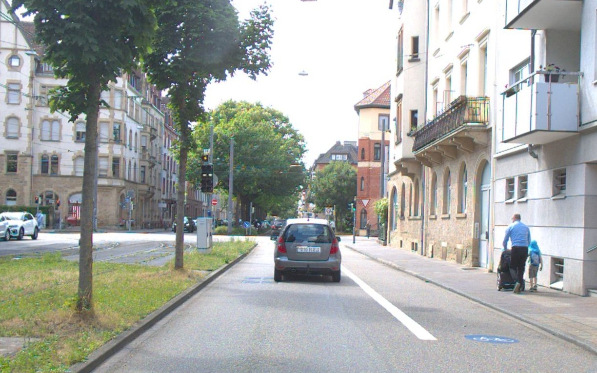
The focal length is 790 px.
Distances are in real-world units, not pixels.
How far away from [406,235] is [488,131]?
60.4ft

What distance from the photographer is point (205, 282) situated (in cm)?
1826

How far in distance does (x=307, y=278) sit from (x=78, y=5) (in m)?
12.9

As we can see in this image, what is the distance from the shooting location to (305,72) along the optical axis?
142 feet

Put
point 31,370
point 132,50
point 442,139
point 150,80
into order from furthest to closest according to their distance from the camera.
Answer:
point 442,139 > point 150,80 > point 132,50 > point 31,370

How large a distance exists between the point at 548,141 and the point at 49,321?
13.8 meters

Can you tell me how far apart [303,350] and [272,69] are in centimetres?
1155

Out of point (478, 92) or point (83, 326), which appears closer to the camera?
point (83, 326)

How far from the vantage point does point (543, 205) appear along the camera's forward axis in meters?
20.2

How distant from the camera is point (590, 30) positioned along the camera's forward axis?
1732 cm

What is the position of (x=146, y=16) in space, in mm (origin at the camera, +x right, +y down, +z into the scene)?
(-2061, -2186, 10791)

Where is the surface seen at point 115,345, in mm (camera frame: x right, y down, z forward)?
(-2055, 1713, 8880)

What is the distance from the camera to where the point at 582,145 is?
1753cm

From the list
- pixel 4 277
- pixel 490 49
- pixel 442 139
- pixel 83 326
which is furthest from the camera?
pixel 442 139

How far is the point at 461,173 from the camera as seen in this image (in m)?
30.6

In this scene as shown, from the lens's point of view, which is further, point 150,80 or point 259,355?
point 150,80

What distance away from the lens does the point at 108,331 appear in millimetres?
9553

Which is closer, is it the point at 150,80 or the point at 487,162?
the point at 150,80

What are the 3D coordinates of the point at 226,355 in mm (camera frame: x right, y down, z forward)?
(-796, 1778, 8656)

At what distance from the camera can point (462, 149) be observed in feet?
94.3

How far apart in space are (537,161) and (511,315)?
8.10 meters

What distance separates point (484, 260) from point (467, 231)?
2.03 metres

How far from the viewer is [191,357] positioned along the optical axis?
8606mm
